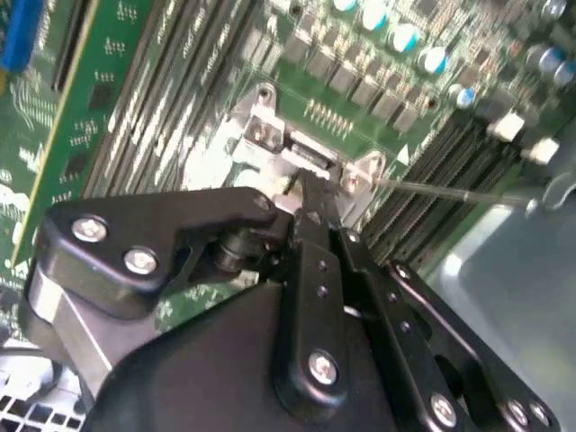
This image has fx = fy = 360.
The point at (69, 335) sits 6.6 centimeters from the camera.
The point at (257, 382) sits 6.1 centimeters from the camera.
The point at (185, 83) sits 13.9 centimeters from the camera.
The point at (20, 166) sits 15.5 centimeters from the camera.
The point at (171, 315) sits 19.8 centimeters from the camera.
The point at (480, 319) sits 15.4 centimeters from the camera.
